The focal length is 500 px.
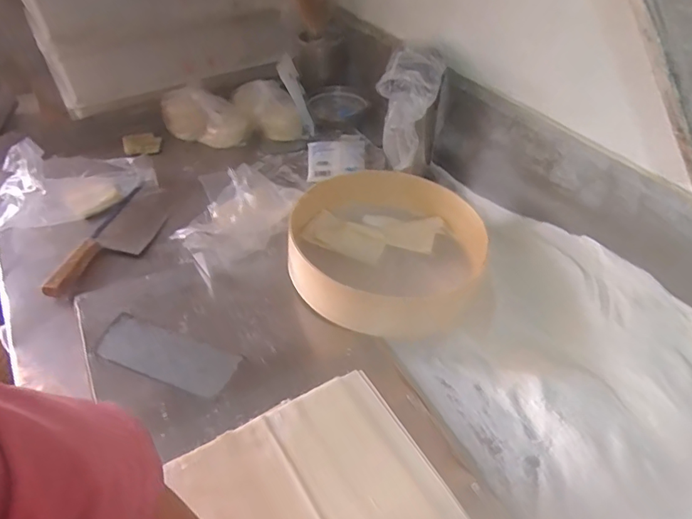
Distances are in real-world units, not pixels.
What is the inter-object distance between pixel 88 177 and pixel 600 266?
834 mm

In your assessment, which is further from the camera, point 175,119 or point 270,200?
point 175,119

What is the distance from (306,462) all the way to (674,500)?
1.290 feet

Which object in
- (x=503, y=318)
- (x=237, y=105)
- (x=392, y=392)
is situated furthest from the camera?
(x=237, y=105)

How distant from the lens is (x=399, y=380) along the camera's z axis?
63.6 centimetres

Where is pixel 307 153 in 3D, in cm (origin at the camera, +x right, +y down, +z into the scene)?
(-8.1, -22.4, 105.6)

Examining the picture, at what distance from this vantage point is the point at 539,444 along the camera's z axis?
23.25 inches

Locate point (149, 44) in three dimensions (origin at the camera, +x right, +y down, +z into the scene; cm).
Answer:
(-39.6, -43.3, 101.1)

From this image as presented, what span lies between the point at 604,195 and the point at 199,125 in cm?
80.7

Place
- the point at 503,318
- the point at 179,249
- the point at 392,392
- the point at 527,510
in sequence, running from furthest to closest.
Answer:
the point at 179,249 > the point at 503,318 > the point at 392,392 > the point at 527,510

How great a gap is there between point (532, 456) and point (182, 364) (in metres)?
0.436

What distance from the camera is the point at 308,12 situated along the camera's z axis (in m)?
1.074

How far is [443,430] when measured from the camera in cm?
59.6

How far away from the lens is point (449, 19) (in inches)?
35.77

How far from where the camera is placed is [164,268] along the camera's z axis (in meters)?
0.765

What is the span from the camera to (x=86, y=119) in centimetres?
104.2

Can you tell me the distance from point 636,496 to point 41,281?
0.804 m

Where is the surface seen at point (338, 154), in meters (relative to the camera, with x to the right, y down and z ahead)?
(-0.015, -0.214, 1.021)

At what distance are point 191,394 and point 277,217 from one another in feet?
1.025

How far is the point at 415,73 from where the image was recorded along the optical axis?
777 millimetres

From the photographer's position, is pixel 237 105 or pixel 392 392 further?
pixel 237 105

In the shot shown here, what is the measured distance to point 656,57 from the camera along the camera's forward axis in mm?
546

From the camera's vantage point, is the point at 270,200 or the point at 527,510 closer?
the point at 527,510
